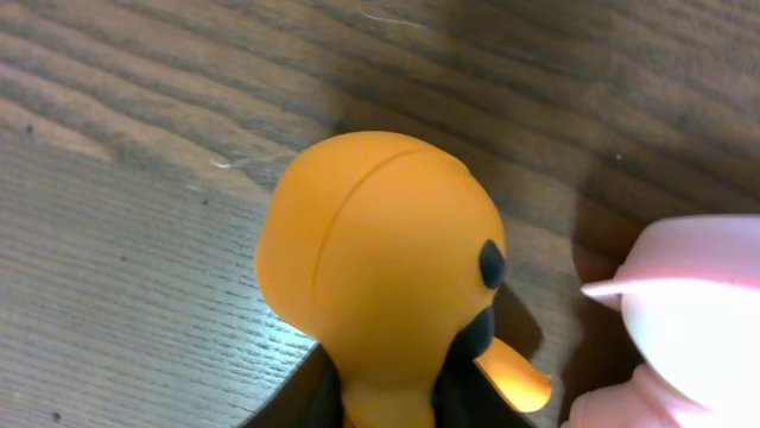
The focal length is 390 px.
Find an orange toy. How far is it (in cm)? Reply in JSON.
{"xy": [381, 249], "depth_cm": 7.3}
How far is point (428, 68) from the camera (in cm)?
12.7
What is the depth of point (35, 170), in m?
0.13
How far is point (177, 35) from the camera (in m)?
0.13
